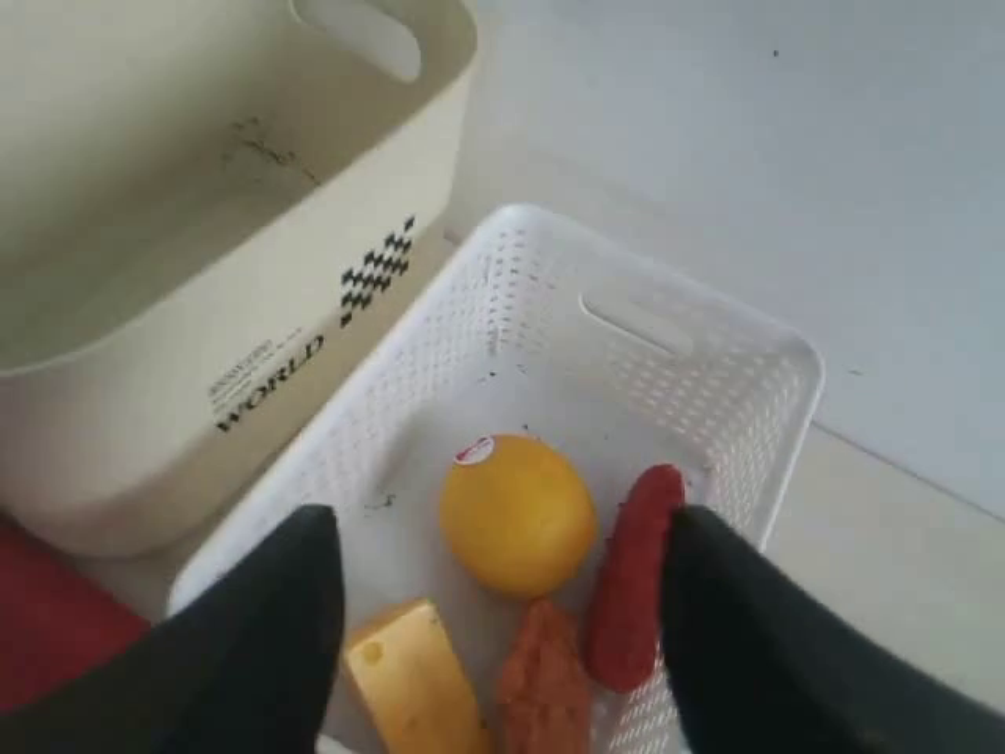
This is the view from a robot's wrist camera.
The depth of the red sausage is 29 centimetres.
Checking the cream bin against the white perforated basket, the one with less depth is the white perforated basket.
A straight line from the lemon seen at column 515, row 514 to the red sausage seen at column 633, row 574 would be 5 centimetres long.
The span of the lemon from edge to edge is 6 centimetres.
